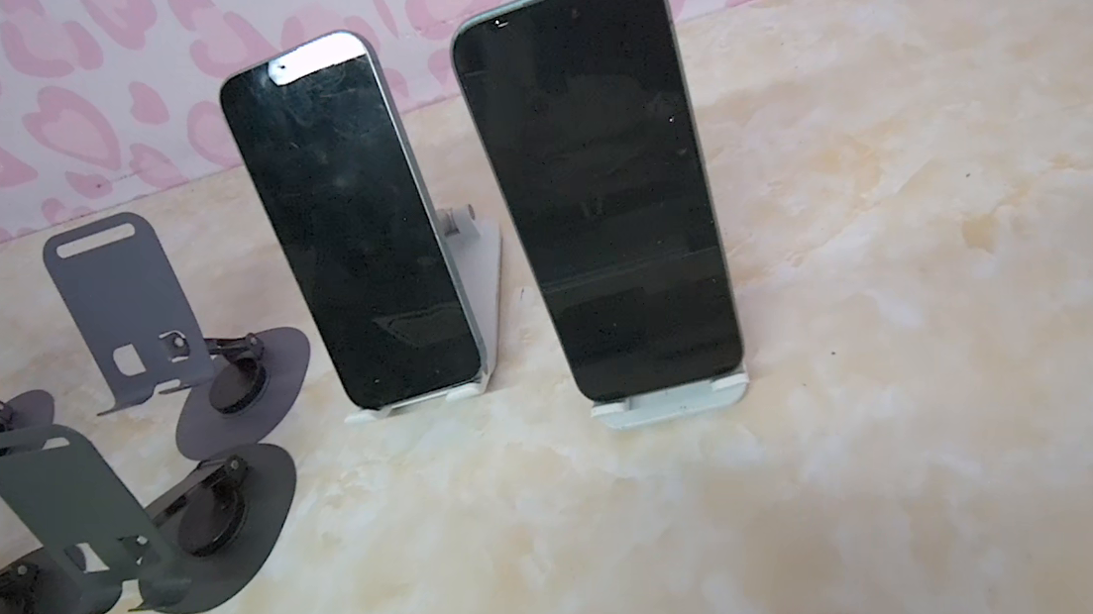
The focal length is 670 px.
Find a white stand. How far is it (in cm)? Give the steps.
Location: (707, 394)
Opposite edges: (600, 421), (746, 385)
Size in the image = √((746 - 600)² + (421 - 385)²) = 150 px
Real size ≈ 6.3 cm
Depth = focal length · real size / size in the image = 670 · 6.3 / 150 = 28.1 cm
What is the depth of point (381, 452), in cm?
32.7
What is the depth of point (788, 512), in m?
0.249
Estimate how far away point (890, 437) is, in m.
0.254
